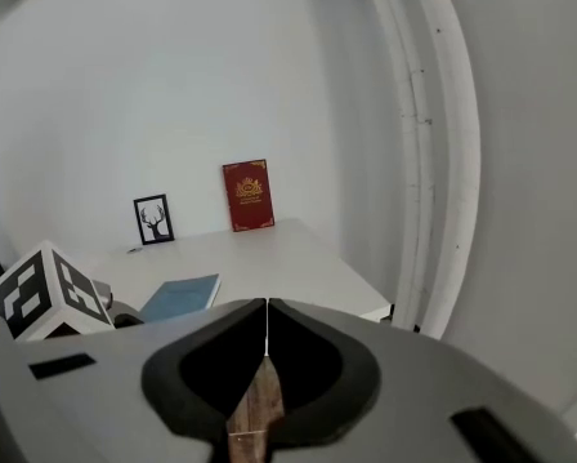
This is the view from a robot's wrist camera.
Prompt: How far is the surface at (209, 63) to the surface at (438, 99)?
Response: 83.3cm

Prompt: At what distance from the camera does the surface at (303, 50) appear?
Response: 64.0cm

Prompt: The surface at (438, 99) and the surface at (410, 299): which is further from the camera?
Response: the surface at (410, 299)

